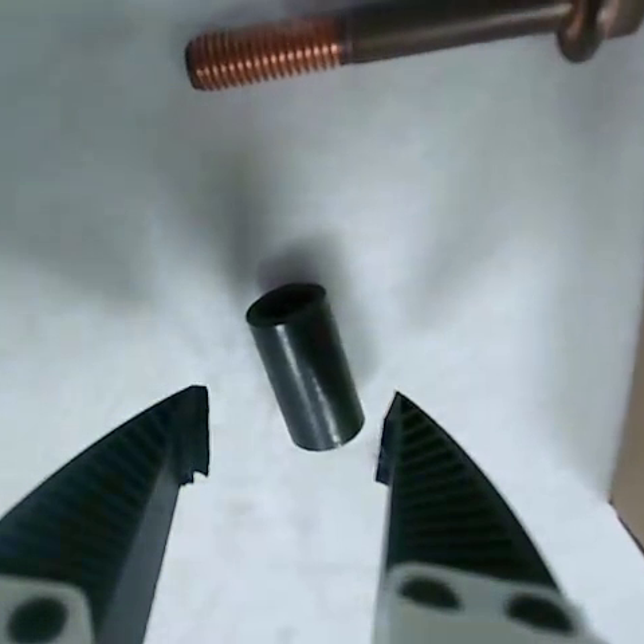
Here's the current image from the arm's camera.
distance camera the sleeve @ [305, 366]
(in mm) 126 millimeters.
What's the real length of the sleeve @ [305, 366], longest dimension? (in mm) 37 millimeters.
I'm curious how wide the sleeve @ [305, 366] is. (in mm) 17 millimeters.
